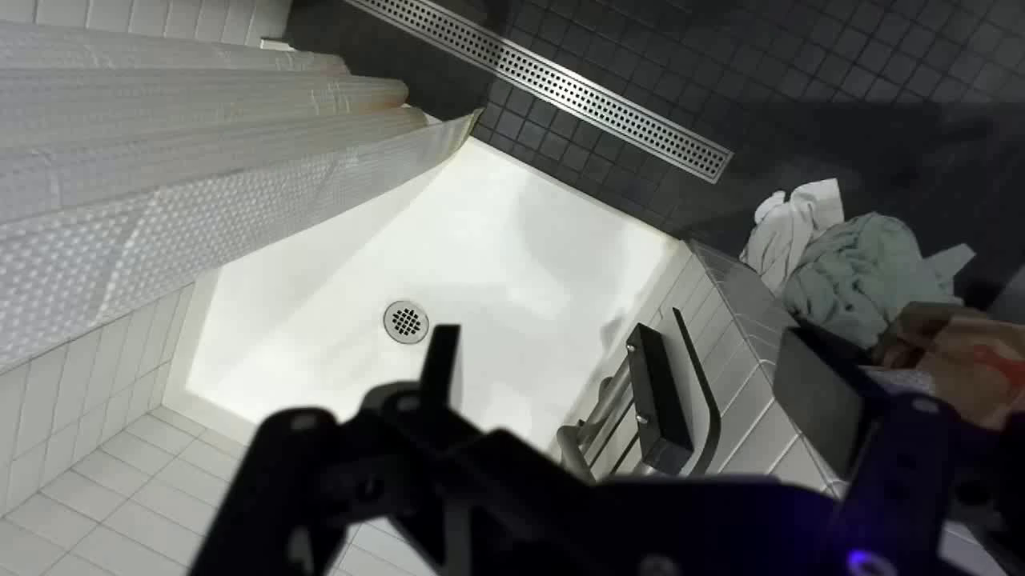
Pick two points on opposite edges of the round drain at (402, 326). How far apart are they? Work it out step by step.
Physical size ~ 11.0 cm
Opposite edges: (391, 338), (421, 308)
Apparent size = sqrt((421 - 391)**2 + (338 - 308)**2) = 42 px
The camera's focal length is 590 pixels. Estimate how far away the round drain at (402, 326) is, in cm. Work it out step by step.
Distance = focal length * physical size / apparent size = 590 * 11.0 / 42 = 154.5 cm
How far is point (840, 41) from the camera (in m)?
1.095
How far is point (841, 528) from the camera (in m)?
0.075
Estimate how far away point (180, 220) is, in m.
0.452
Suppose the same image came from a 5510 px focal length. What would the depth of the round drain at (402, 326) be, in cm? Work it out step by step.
Distance = focal length * physical size / apparent size = 5510 * 11.0 / 42 = 1443.1 cm
